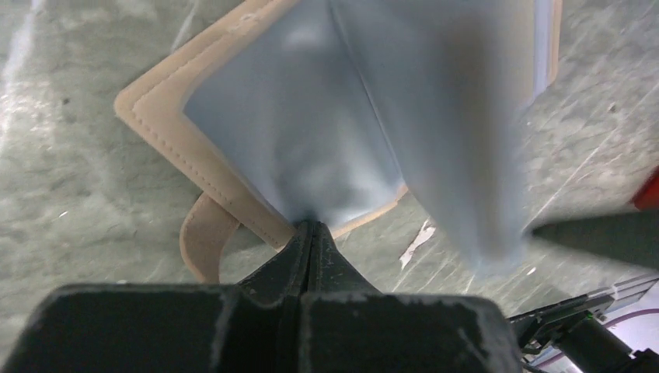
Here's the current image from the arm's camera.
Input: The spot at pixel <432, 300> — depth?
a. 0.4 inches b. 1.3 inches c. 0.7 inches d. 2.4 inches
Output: b
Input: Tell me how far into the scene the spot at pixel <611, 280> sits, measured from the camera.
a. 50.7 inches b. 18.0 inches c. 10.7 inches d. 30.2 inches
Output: b
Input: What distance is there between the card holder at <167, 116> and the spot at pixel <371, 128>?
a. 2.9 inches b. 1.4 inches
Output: a
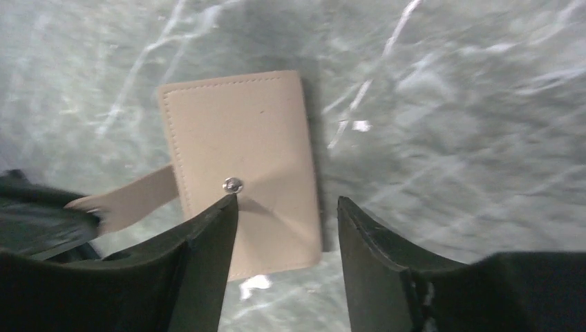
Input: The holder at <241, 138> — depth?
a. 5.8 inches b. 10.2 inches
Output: a
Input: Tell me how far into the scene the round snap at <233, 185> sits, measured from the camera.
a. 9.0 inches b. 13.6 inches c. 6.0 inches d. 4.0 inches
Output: c
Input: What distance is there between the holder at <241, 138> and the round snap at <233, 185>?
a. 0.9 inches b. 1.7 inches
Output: a
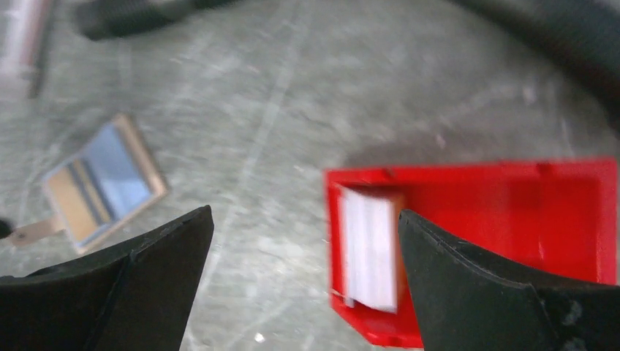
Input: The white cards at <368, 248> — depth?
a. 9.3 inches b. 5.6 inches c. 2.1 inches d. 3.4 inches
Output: a
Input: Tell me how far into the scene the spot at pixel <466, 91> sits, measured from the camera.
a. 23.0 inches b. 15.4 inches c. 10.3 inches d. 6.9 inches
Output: c
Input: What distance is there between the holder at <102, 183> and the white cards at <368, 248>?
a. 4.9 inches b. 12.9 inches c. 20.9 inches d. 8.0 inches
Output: b
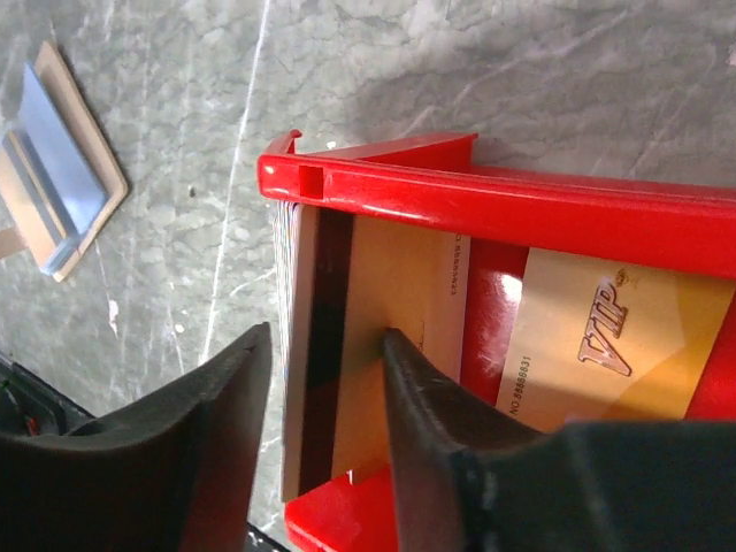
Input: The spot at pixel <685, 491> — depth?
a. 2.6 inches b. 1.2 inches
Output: b
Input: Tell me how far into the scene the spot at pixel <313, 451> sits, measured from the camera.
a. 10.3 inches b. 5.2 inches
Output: b
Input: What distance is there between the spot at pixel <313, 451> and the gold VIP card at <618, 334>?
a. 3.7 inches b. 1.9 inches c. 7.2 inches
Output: a
